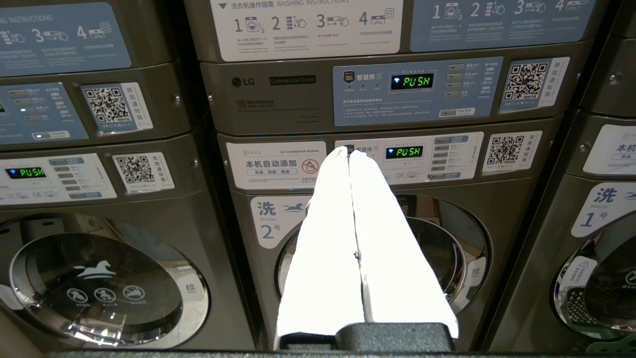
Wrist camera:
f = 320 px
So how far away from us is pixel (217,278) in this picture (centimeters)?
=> 85.3 cm
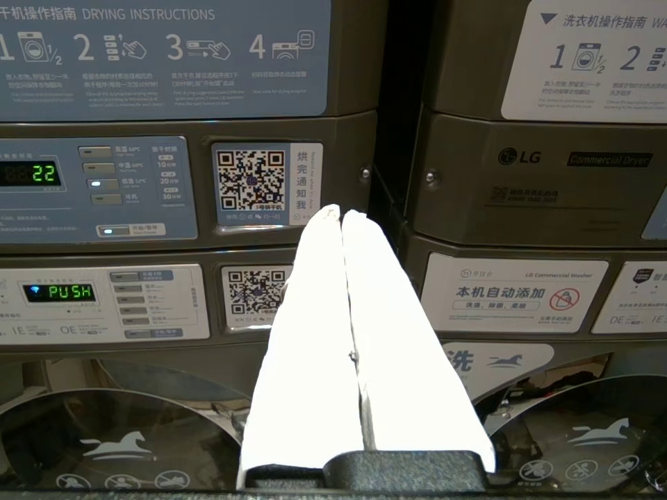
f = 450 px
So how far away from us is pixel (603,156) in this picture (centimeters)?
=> 44.1 cm
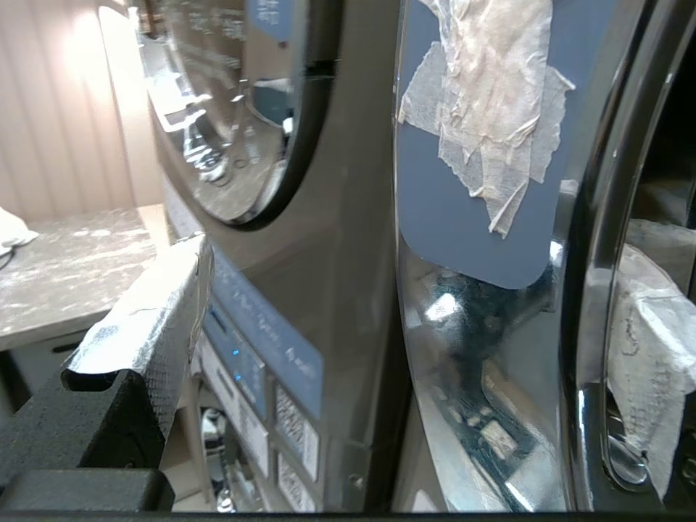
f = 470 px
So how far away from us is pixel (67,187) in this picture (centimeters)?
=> 133.5 cm
